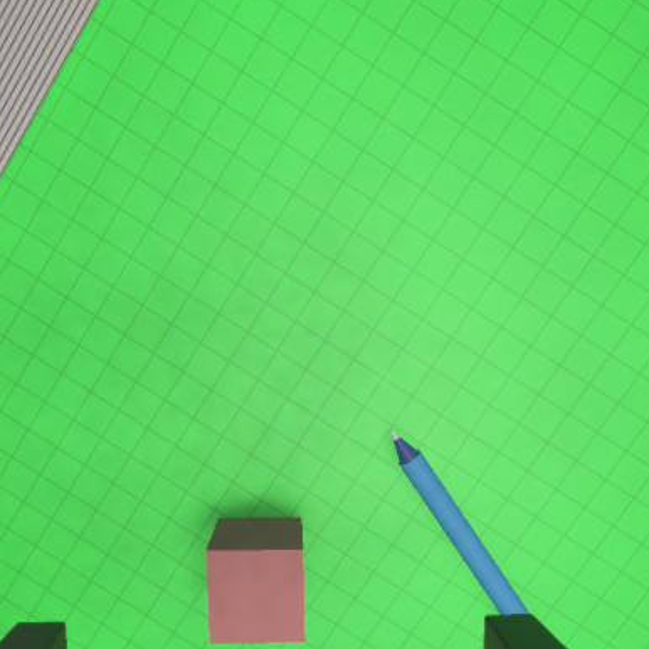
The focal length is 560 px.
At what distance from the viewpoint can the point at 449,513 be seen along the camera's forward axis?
212 mm

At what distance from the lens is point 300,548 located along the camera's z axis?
185 millimetres

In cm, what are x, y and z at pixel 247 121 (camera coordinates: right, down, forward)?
(-3.0, -7.5, 21.8)

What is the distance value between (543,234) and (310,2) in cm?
12.1

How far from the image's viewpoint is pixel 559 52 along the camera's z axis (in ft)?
0.737

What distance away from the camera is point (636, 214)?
8.90 inches

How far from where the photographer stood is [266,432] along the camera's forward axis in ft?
0.714

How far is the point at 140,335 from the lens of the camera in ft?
0.705

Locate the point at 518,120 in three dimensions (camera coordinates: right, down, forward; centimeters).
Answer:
(7.0, -7.4, 22.4)

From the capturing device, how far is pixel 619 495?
22.5 centimetres

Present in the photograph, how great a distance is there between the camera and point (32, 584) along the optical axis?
0.694 feet

